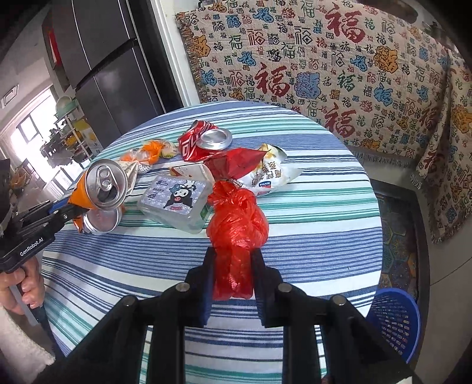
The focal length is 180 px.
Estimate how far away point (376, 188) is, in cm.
67.7
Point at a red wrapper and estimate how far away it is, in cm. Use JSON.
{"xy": [230, 164], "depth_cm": 15.1}
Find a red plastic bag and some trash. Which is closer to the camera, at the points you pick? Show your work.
Red plastic bag: pixel (238, 227), depth ≈ 11.4 cm
Trash: pixel (174, 201), depth ≈ 19.6 cm
Compare the depths: 11.4 < 19.6
Closer to the camera: red plastic bag
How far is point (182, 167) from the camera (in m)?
0.21
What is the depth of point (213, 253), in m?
0.11
